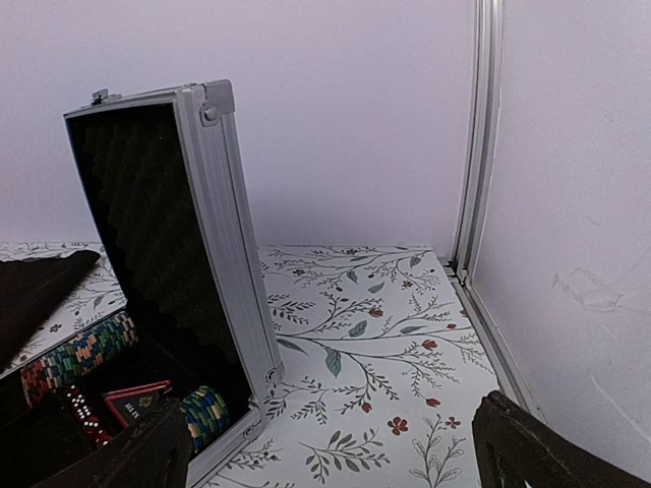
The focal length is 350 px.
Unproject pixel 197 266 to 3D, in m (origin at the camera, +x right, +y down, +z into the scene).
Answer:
(-0.084, 0.016, 0.215)

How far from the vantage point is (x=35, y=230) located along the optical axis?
0.528 meters

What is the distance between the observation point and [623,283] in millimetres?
189

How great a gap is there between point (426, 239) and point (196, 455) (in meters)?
0.432

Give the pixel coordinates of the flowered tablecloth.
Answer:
(366,376)

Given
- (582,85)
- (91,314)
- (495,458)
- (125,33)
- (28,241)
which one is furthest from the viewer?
(28,241)

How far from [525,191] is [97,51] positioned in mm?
624

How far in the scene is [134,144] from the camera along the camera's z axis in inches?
7.21

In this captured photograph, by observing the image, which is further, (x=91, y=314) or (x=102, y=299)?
(x=102, y=299)

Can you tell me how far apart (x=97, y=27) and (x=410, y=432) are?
0.647 metres

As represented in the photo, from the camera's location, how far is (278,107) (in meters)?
0.439

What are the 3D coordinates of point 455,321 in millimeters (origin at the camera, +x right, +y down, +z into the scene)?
(143, 89, 364)

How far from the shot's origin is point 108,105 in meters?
0.167

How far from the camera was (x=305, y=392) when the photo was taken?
0.278m

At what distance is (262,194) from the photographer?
1.618 ft

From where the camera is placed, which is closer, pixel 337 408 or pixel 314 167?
pixel 337 408

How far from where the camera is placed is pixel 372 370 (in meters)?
0.303

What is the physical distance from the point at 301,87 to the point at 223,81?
31.6 centimetres
